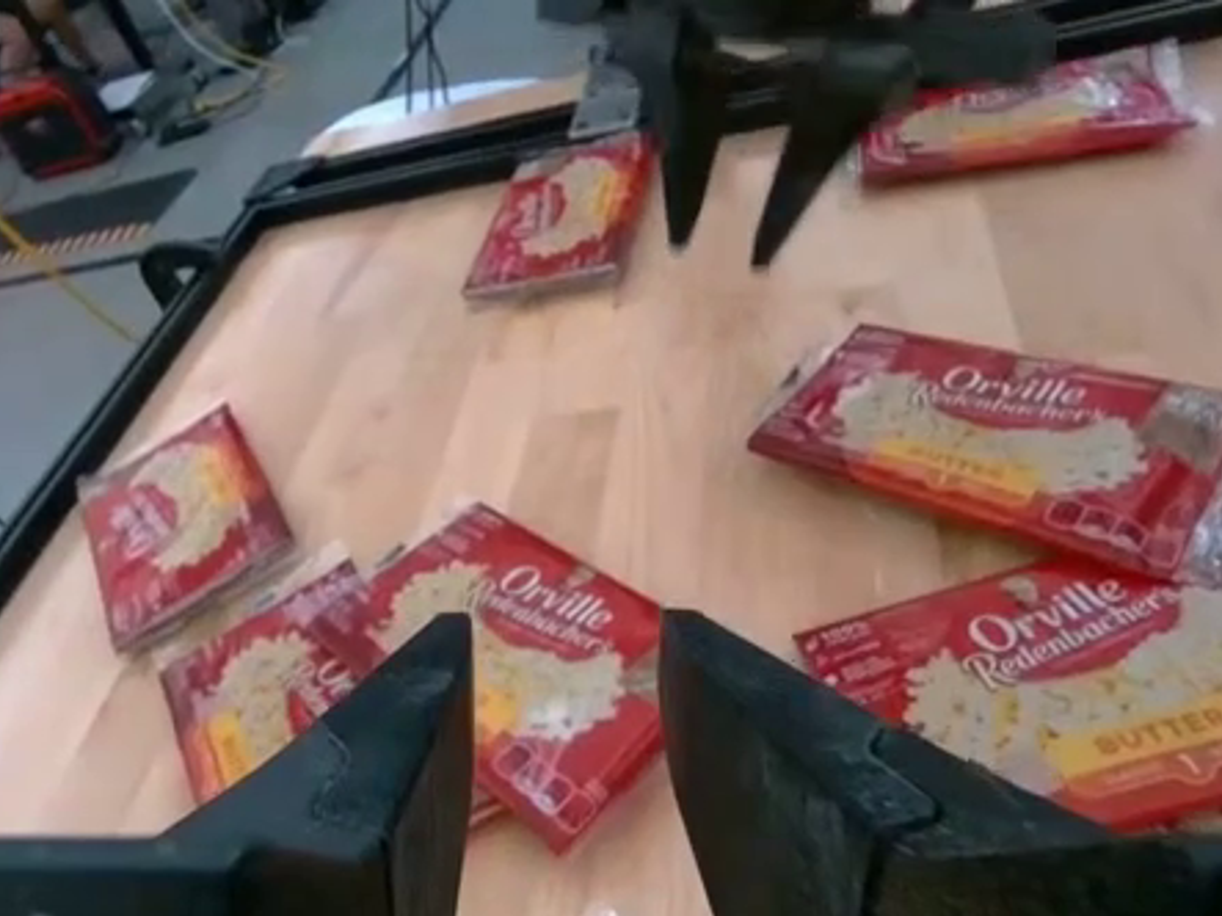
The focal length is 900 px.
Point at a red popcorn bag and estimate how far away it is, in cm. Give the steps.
Pixel: (186, 522)
Edges: (96, 571), (266, 479)
Size in pixels = √((266 - 96)² + (571 - 479)²) = 193 px
Physical size ≈ 10.3 cm
Distance = focal length × physical size / size in pixels = 900 × 10.3 / 193 = 48.0 cm
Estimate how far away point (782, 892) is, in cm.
7.3
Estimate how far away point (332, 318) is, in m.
0.62
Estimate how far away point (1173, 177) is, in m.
0.45
